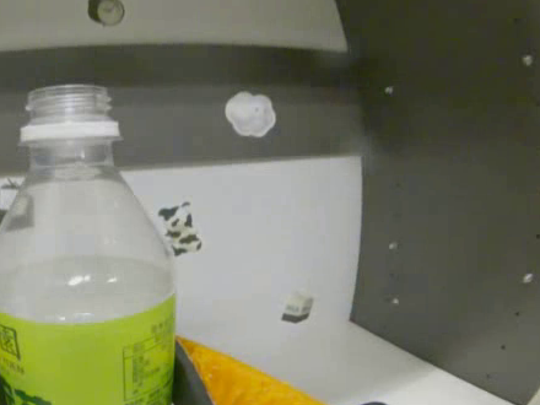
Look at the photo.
| measured depth of the surface at (311, 304) | 39.9 centimetres |
| measured depth of the surface at (32, 65) | 24.6 centimetres |
| measured depth of the surface at (81, 383) | 9.1 centimetres |
